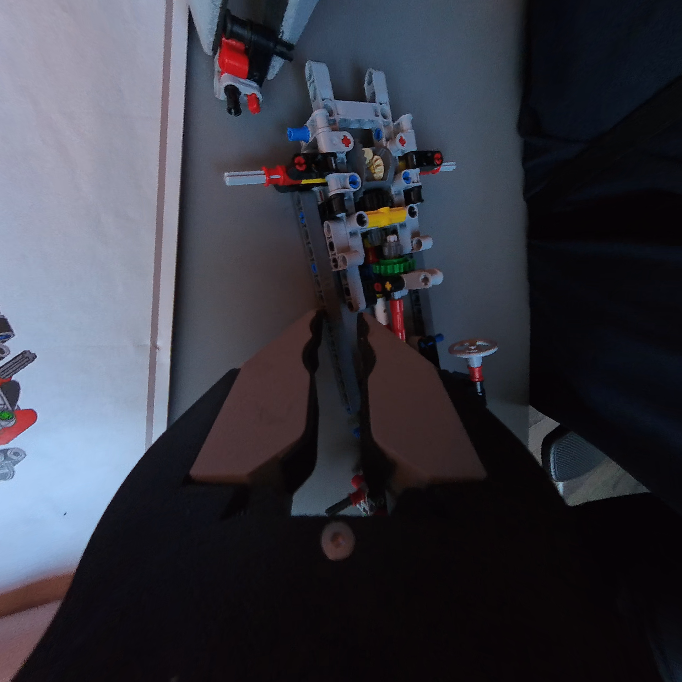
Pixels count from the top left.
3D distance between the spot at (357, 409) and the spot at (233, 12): 7.6 inches
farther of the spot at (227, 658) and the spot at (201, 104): the spot at (201, 104)
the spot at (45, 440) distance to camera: 4.0 inches
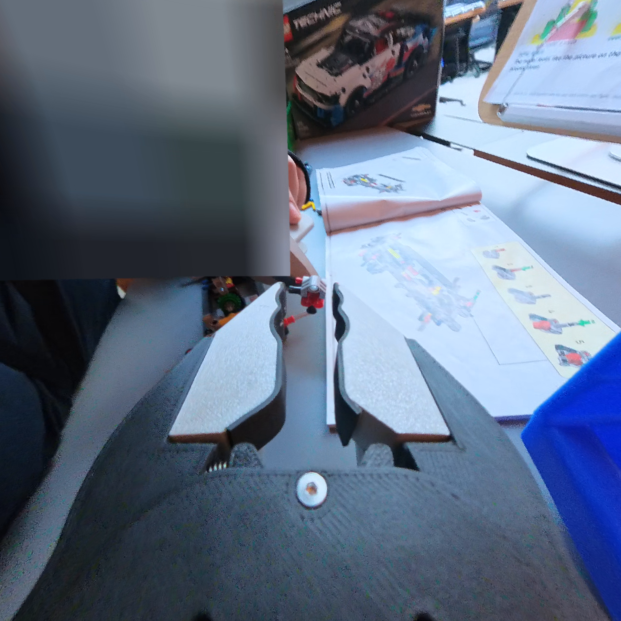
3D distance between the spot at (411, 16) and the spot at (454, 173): 18.0 inches
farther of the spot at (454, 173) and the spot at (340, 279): the spot at (454, 173)
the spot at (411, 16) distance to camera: 21.4 inches
